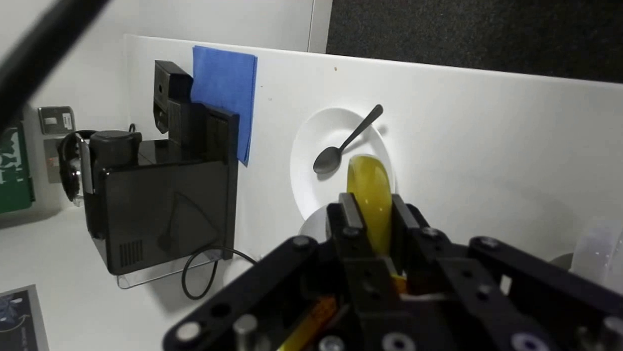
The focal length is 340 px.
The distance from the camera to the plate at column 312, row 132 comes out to 484 mm.
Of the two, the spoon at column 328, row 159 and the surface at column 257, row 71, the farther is the surface at column 257, row 71.
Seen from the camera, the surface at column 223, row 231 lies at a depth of 702 mm.
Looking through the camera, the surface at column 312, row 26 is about 1598 mm away.
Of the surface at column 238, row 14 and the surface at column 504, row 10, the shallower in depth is the surface at column 504, row 10.
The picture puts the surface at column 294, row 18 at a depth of 1512 mm.
